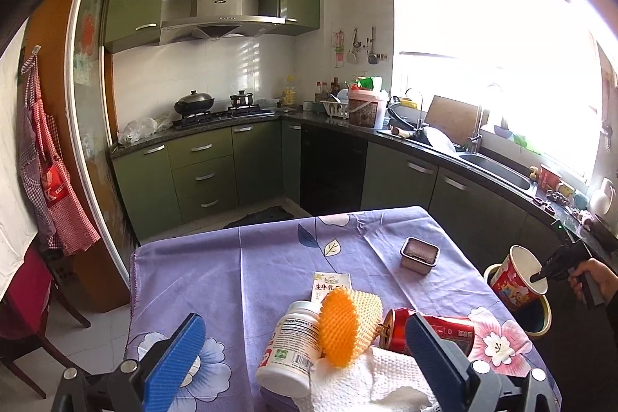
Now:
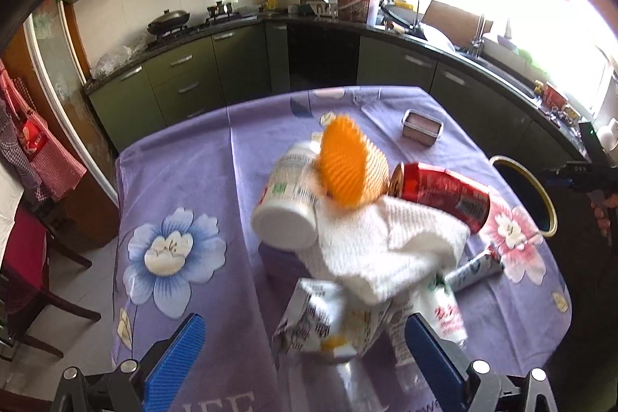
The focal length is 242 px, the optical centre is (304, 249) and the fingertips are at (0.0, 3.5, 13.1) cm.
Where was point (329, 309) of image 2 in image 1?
out of view
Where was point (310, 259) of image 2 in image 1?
[303, 405]
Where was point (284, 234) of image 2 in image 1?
[283, 388]
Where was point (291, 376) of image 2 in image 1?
out of view
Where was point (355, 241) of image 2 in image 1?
[342, 394]
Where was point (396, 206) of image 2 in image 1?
[383, 357]
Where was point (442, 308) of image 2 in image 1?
out of view
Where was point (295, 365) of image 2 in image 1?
out of view
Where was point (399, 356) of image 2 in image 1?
out of view
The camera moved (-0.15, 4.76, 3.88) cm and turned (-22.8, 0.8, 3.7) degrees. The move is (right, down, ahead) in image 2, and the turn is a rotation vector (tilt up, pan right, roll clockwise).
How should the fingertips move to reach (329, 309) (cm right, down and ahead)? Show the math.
In image 1: out of view, so can't triangulate
Estimated depth ≈ 13.2 cm
Right of the camera = (x − centre x) × depth / focal length = (329 − 304) × 13.2 / 242 = 1.4 cm
Down from the camera = (y − centre y) × depth / focal length = (309 − 249) × 13.2 / 242 = 3.3 cm
From the fingertips = (right, down, depth) − fingertips = (1.4, 3.3, 13.2) − (0.0, 3.5, 13.1) = (1.4, -0.2, 0.1) cm
Between the fingers? yes
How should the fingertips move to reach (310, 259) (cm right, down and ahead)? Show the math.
In image 1: (303, 405)
Lens distortion: too large to triangulate
Estimated depth ≈ 16.9 cm
Right of the camera = (x − centre x) × depth / focal length = (310 − 304) × 16.9 / 242 = 0.4 cm
Down from the camera = (y − centre y) × depth / focal length = (259 − 249) × 16.9 / 242 = 0.7 cm
From the fingertips = (right, down, depth) − fingertips = (0.4, 0.7, 16.9) − (0.0, 3.5, 13.1) = (0.4, -2.8, 3.8) cm
Between the fingers? no
